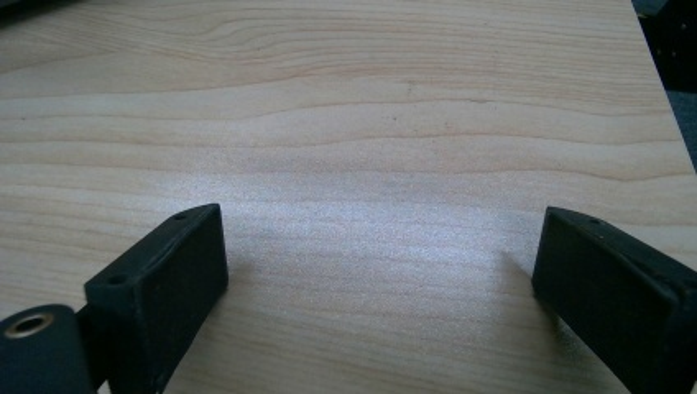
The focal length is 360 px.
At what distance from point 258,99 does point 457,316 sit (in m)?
0.10

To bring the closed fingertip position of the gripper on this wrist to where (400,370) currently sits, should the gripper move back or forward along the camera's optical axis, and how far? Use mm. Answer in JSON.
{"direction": "back", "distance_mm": 23}

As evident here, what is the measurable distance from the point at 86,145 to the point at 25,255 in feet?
0.13

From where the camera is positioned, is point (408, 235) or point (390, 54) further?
point (390, 54)

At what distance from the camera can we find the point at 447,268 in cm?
10.2

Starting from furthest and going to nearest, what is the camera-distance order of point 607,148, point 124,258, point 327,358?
point 607,148, point 327,358, point 124,258

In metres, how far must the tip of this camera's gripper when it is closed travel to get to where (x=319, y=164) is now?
0.03

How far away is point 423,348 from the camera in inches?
3.61

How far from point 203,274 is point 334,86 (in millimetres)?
88

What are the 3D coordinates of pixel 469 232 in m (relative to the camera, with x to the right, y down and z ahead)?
(0.036, 0.011, 0.107)

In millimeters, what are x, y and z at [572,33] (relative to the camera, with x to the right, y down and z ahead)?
(94, -68, 148)

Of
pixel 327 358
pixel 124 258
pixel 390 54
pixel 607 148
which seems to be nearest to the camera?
pixel 124 258

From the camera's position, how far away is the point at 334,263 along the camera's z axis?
0.10 m

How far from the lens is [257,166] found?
11.7 centimetres

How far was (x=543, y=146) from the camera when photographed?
0.12m

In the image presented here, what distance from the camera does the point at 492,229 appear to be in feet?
0.35

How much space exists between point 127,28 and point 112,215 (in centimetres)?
8.9

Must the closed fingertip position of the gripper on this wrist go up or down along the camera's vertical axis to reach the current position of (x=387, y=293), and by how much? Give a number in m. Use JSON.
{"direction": "down", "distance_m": 0.020}

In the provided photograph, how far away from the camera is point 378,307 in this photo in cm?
9.6

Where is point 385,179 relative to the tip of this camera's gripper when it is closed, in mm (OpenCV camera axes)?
(3, -12, 3)

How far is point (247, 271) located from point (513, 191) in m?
0.09

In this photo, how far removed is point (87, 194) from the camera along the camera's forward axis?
112mm

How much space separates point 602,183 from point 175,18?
0.578 feet

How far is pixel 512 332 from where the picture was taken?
9.4cm

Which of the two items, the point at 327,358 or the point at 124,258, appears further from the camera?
the point at 327,358

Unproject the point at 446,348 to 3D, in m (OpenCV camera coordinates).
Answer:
(0.025, 0.039, 0.092)

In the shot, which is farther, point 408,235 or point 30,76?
point 30,76
